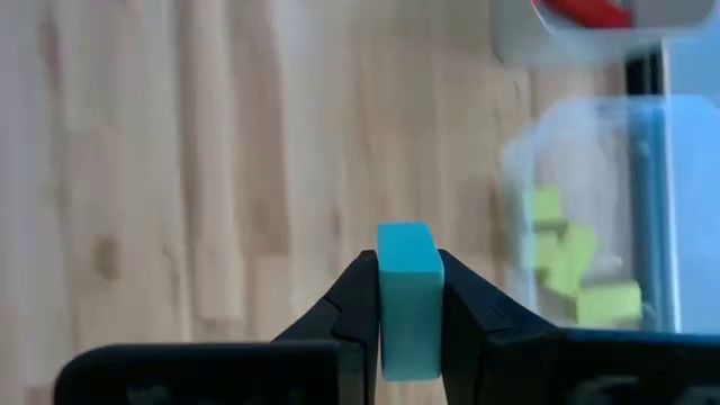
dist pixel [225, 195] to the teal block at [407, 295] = 26.2 centimeters
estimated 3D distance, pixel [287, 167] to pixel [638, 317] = 35.6 centimeters
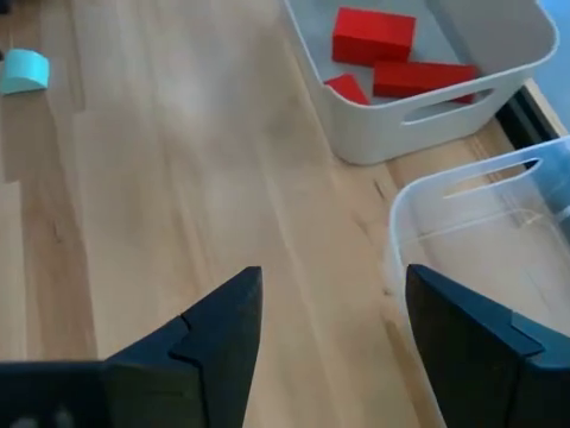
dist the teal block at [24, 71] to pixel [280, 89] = 20.9 centimeters
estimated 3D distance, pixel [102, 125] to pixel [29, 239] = 10.2 centimeters
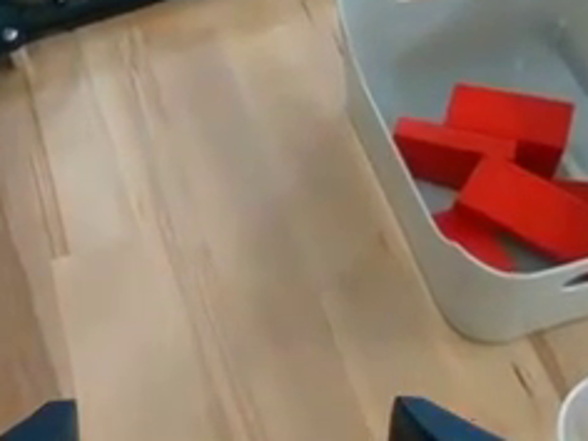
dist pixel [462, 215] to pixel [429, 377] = 8.3 centimeters
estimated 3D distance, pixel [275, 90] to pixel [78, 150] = 12.5 centimeters
